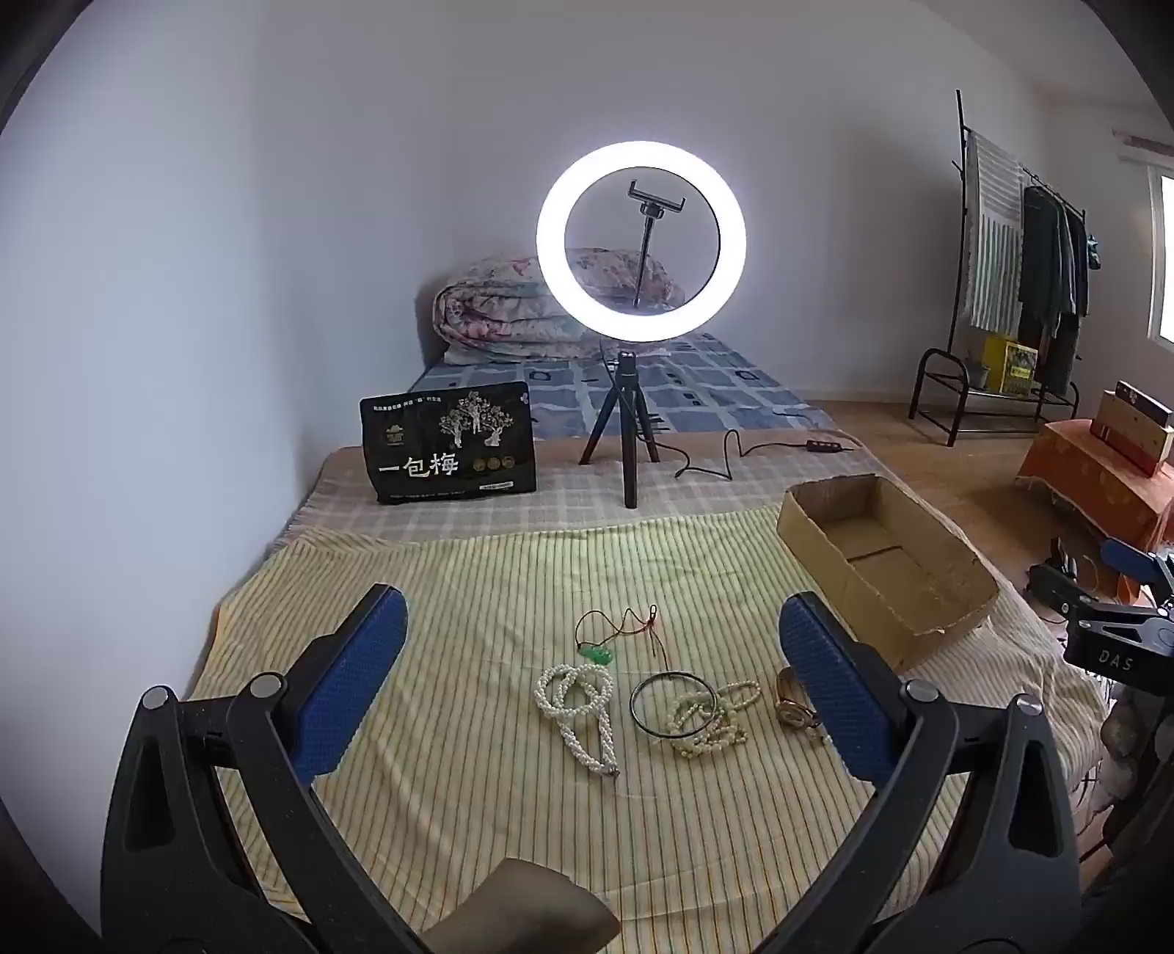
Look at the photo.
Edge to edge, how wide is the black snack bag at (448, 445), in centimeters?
Approx. 14.8 centimeters.
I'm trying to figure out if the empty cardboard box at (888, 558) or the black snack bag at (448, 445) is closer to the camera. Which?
The empty cardboard box.
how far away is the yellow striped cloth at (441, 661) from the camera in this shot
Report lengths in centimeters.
Approx. 35.9 centimeters.
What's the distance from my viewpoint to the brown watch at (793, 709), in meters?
Approx. 0.305 meters.
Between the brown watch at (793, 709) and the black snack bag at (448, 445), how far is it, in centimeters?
Approx. 50.7 centimeters.
